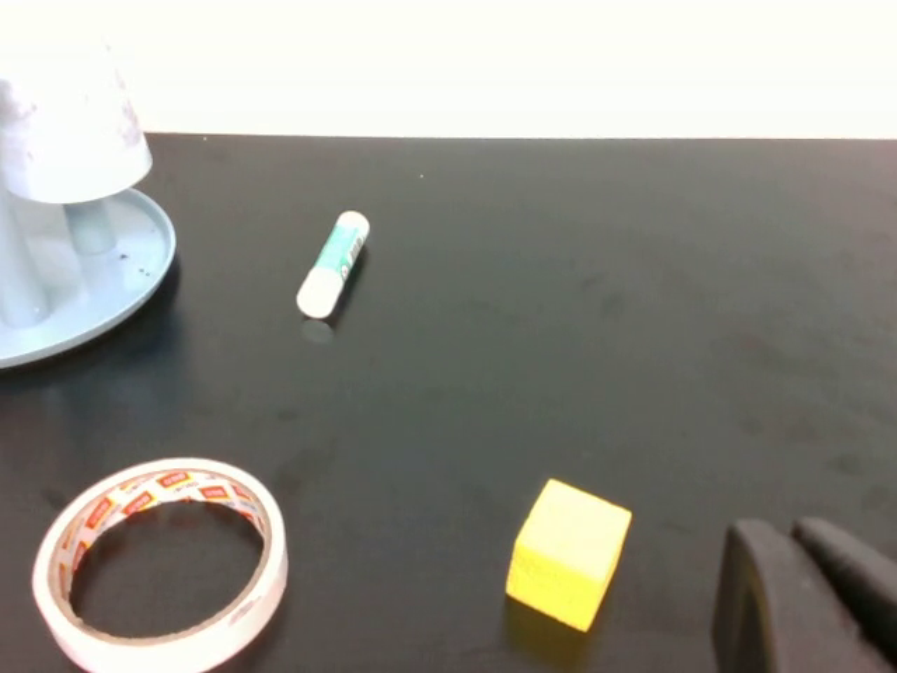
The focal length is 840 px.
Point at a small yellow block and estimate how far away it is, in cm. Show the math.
Pixel: (568, 546)
Opposite edges: (541, 610), (591, 496)
Span in pixels = √((591 − 541)² + (610 − 496)²) = 124 px
Actual span ≈ 5.1 cm
Depth = focal length × actual span / span in pixels = 840 × 5.1 / 124 = 34.5 cm
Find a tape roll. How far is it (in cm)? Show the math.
Pixel: (194, 651)
Opposite edges: (35, 565), (286, 565)
Span in pixels = 286 − 35 = 251 px
Actual span ≈ 9.6 cm
Depth = focal length × actual span / span in pixels = 840 × 9.6 / 251 = 32.1 cm
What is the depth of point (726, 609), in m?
0.112
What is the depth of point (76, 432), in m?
0.417
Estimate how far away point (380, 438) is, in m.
0.425
